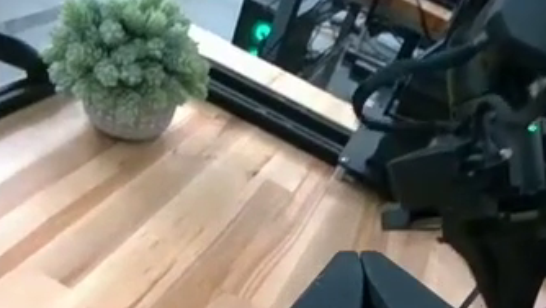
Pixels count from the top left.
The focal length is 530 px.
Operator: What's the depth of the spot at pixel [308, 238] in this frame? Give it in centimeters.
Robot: Around 54.1 cm
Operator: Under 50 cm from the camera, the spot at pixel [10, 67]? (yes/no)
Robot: No
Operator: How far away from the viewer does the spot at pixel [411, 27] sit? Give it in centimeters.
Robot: Around 160.4 cm
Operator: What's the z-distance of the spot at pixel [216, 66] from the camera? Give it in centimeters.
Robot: Around 75.4 cm
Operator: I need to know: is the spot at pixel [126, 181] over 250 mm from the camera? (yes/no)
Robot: Yes
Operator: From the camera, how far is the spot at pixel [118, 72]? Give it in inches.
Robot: Around 19.7 in
